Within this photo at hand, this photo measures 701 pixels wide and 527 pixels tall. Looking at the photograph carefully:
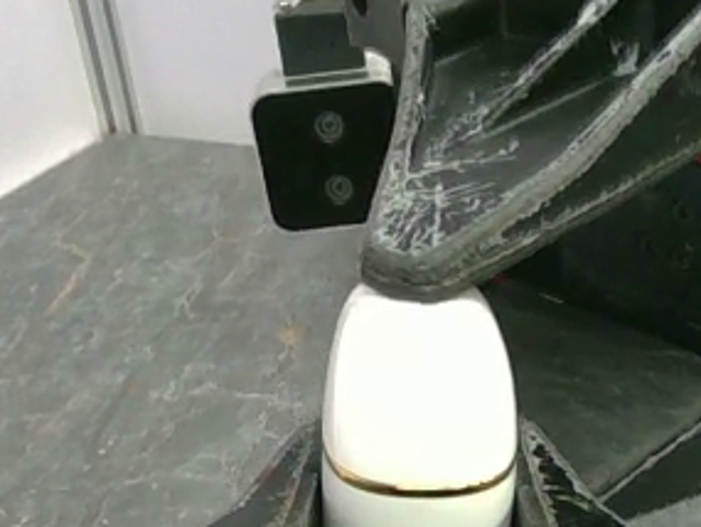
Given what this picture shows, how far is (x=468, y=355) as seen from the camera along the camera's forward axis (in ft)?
0.369

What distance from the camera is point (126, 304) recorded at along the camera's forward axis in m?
0.648

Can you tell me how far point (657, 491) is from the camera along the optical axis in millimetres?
162

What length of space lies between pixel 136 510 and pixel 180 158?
17.82 inches

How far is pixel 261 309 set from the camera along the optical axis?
624 millimetres

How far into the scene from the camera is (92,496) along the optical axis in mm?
482

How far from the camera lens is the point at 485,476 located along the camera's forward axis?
0.105m

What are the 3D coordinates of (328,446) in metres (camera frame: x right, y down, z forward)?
(-0.002, 0.021, 0.109)

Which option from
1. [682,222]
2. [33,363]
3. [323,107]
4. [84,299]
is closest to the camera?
[682,222]

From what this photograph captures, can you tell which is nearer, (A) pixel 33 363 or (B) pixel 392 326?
(B) pixel 392 326

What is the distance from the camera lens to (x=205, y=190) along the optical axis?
80.0 cm

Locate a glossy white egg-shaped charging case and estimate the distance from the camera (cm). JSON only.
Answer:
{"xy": [421, 385], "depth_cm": 11.0}

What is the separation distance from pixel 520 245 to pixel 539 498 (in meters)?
0.033

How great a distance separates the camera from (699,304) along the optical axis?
0.599 ft

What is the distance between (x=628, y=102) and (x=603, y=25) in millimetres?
27

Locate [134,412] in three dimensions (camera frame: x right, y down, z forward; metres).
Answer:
(-0.119, 0.083, 0.541)

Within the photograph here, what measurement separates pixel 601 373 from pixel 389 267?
0.254 feet
